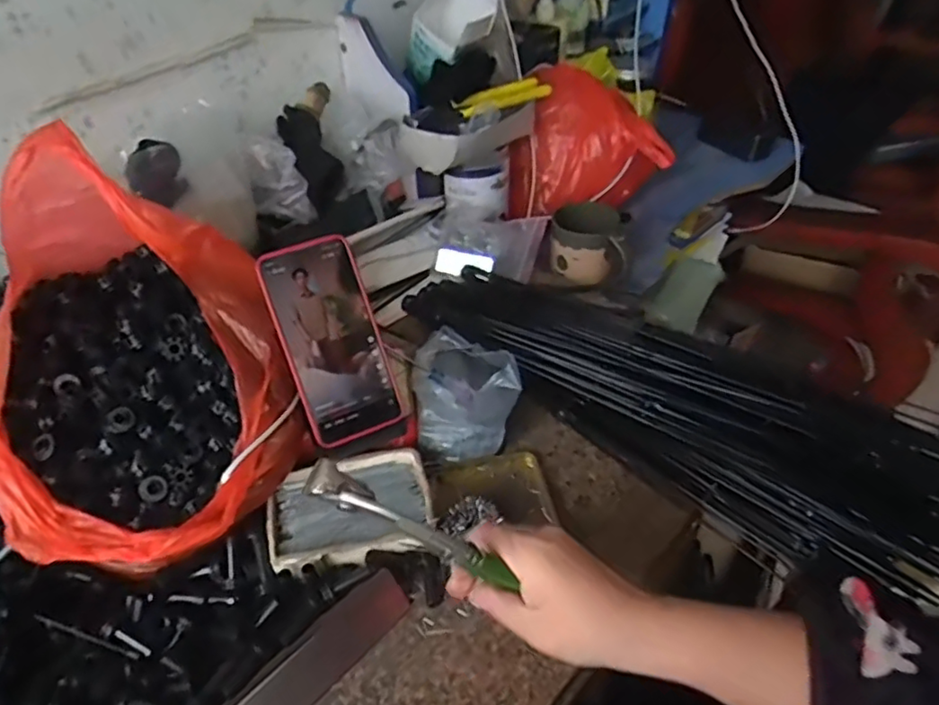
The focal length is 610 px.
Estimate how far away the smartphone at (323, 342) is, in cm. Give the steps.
Opposite edges: (296, 244), (364, 437)
Actual size across the line of sight ≈ 16.8 cm
Apparent size = sqrt((364 - 296)^2 + (437 - 244)^2) = 205 px
Distance from the camera = focal length * actual size / apparent size = 610 * 16.8 / 205 = 50.0 cm
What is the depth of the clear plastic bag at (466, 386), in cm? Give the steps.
Opposite edges: (448, 328), (448, 461)
Actual size across the line of sight ≈ 12.6 cm
Apparent size = 461 - 328 = 133 px
Distance from the camera = focal length * actual size / apparent size = 610 * 12.6 / 133 = 57.8 cm
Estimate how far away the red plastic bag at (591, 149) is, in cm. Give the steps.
Opposite edges: (508, 157), (676, 157)
Actual size across the line of sight ≈ 23.9 cm
Apparent size = 676 - 508 = 168 px
Distance from the camera = focal length * actual size / apparent size = 610 * 23.9 / 168 = 86.8 cm
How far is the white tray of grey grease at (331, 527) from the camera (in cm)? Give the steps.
Opposite edges: (267, 530), (431, 492)
Actual size across the line of sight ≈ 13.6 cm
Apparent size = sqrt((431 - 267)^2 + (530 - 492)^2) = 168 px
Distance from the camera = focal length * actual size / apparent size = 610 * 13.6 / 168 = 49.4 cm
